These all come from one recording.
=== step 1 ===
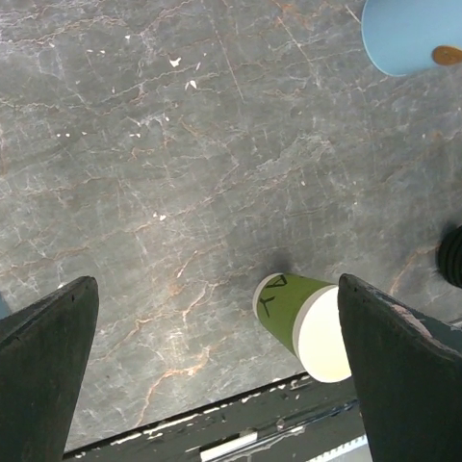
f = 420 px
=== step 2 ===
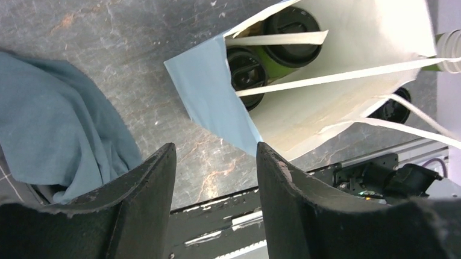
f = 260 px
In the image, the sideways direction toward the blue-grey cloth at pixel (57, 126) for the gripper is left.
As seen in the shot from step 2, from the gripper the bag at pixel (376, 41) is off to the right.
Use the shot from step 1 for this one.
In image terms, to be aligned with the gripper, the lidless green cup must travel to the left.
